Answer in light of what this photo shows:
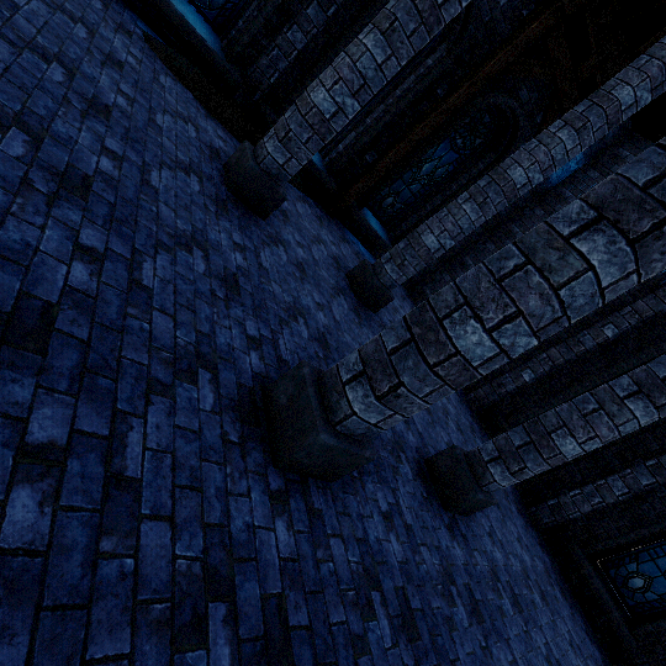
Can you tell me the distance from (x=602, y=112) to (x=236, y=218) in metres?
5.57

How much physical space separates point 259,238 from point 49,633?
182 inches

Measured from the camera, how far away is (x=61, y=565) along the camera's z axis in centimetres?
149

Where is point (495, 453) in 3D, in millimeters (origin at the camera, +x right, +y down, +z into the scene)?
(2018, 1514, 4923)

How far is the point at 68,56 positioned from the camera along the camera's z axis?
4.05 meters

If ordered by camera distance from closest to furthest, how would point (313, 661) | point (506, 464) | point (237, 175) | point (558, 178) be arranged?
point (313, 661), point (506, 464), point (237, 175), point (558, 178)

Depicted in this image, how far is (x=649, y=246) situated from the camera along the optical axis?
7.05ft

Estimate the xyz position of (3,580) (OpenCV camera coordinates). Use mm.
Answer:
(-1186, 889, 1330)

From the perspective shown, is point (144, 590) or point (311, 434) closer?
point (144, 590)

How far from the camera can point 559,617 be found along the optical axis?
20.1 feet

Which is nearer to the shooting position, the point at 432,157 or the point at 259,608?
the point at 259,608

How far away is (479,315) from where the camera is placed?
7.94 feet

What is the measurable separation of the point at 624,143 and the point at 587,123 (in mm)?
6361

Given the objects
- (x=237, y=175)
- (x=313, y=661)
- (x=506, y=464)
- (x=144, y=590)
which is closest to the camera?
(x=144, y=590)

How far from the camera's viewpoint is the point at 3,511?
1449mm

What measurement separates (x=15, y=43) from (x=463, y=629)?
6.57 metres

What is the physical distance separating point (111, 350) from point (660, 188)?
312 cm

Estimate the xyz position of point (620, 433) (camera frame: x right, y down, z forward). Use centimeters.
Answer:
(322, 114, 448)

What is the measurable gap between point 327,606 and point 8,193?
3.27 metres

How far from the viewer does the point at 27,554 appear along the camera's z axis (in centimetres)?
143

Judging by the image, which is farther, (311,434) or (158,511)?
(311,434)

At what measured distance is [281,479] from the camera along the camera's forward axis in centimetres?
284

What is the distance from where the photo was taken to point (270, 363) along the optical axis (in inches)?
145
